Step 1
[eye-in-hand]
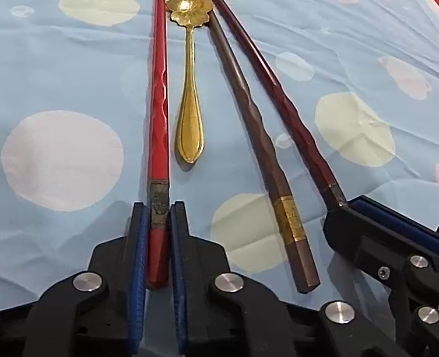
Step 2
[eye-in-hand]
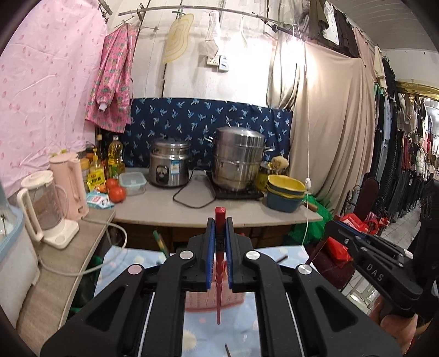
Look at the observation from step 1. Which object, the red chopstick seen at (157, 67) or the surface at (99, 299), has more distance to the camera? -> red chopstick seen at (157, 67)
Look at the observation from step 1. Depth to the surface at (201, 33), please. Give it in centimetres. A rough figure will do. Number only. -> 19
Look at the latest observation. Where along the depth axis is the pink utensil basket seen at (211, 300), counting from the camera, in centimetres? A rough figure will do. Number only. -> 33
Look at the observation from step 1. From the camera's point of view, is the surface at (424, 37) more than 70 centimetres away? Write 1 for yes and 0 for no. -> 0
